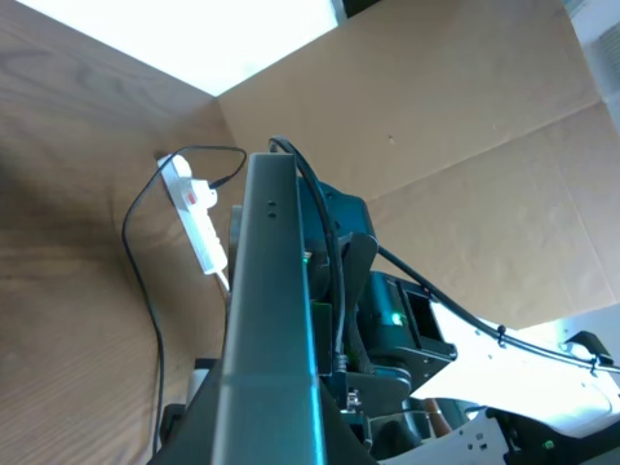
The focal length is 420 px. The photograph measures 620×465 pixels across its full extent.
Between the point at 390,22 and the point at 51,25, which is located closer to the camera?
the point at 51,25

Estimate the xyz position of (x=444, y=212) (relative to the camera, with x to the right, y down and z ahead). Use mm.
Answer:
(310, -46, 1001)

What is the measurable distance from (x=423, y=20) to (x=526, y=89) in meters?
0.27

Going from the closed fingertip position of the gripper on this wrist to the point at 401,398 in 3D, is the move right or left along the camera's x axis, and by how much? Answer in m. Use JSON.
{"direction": "right", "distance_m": 0.065}

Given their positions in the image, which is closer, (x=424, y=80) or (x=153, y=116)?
(x=153, y=116)

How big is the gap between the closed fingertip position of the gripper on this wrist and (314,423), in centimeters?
3.5

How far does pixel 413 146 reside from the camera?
3.291 ft

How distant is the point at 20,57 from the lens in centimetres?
46.2

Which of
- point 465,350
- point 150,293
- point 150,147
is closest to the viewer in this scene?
point 465,350

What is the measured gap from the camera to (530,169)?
0.95 m

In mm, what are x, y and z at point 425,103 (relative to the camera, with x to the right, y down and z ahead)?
(263, -295, 988)

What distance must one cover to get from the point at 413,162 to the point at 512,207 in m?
0.23

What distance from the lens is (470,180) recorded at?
3.221ft

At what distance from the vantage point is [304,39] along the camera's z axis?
40.18 inches

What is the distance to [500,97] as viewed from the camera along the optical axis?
949 millimetres

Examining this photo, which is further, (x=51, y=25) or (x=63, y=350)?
(x=51, y=25)

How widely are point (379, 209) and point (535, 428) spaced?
679mm

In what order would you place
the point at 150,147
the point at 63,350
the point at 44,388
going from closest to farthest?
1. the point at 44,388
2. the point at 63,350
3. the point at 150,147

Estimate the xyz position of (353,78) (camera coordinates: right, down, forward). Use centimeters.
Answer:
(10.2, -37.1, 102.1)

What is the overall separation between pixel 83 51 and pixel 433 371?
633 millimetres

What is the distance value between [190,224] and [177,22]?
0.35 meters

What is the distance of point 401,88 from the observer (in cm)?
99.7

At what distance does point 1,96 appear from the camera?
41.5 centimetres

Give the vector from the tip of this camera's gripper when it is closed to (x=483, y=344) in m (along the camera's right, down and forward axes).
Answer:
(0.134, 0.047, 0.219)

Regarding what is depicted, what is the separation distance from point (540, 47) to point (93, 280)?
3.183ft

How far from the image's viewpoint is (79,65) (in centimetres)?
57.0

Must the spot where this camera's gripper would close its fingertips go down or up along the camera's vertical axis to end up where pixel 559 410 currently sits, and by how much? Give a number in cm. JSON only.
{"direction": "down", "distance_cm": 10.3}
